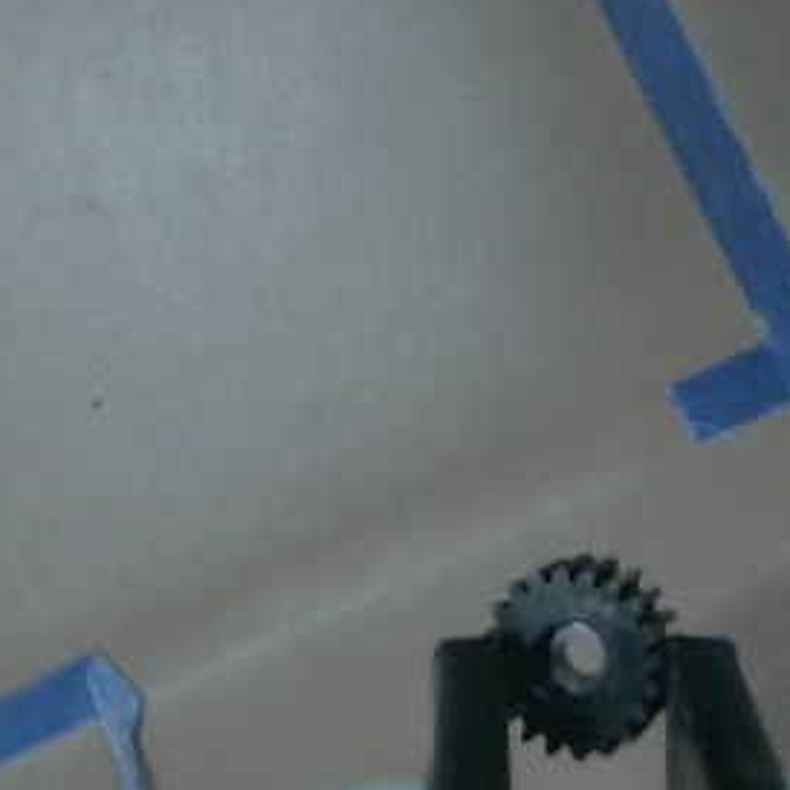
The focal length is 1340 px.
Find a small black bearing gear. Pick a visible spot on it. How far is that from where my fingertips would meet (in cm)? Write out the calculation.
Where the fingertips would meet: pixel (588, 734), depth ≈ 16.0 cm
Small black bearing gear: pixel (580, 623), depth ≈ 15.6 cm
Ahead = object depth - fingertip depth = 15.6 - 16.0 = -0.4 cm
Right of the fingertips ≈ -0.1 cm
Down from the fingertips ≈ -1.4 cm
Straight-line distance = sqrt(ahead^2 + right^2 + down^2) = sqrt((-0.4)^2 + (-0.1)^2 + (-1.4)^2) = 1.5 cm
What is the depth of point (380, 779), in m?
0.211
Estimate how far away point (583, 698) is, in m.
0.154
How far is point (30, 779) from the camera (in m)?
0.223
